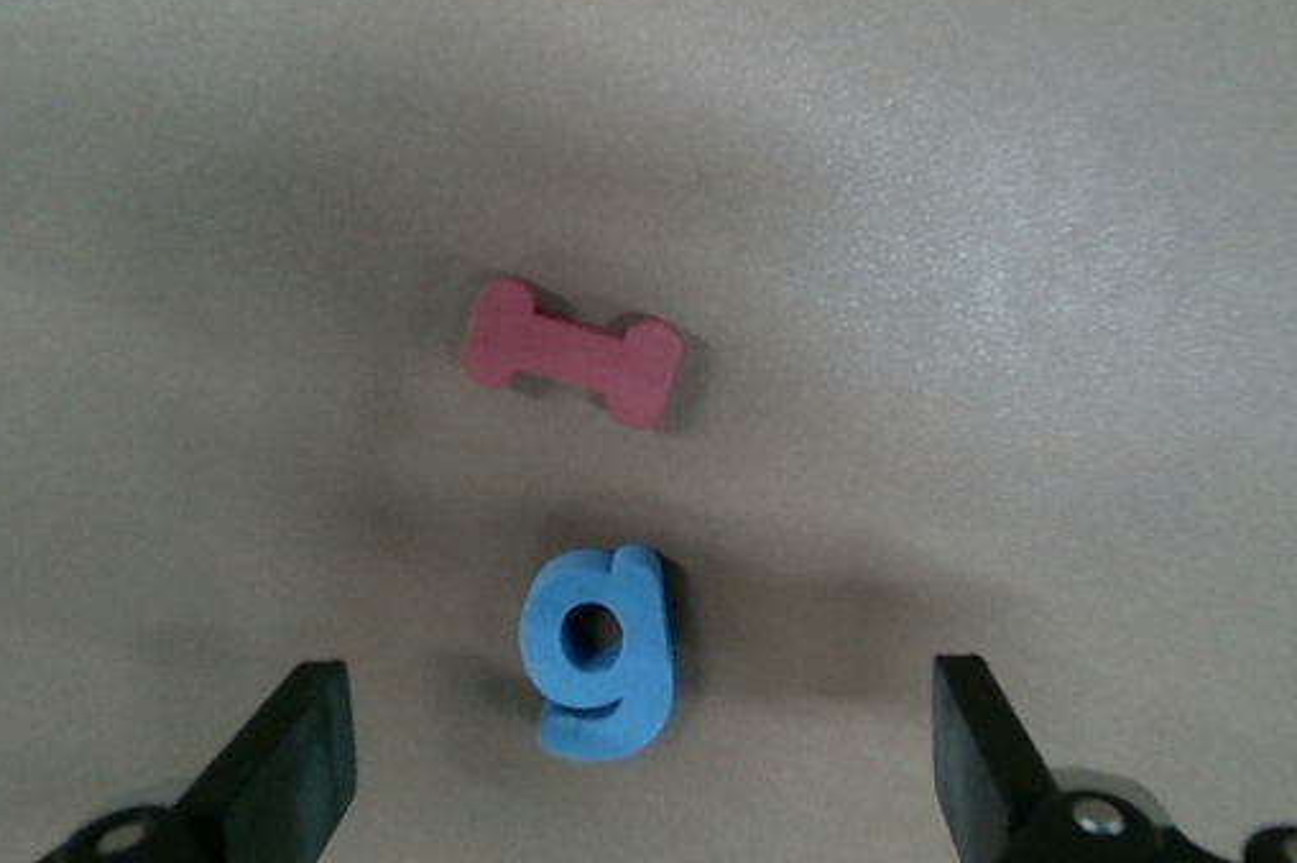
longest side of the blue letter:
34 mm
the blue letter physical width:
23 mm
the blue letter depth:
157 mm
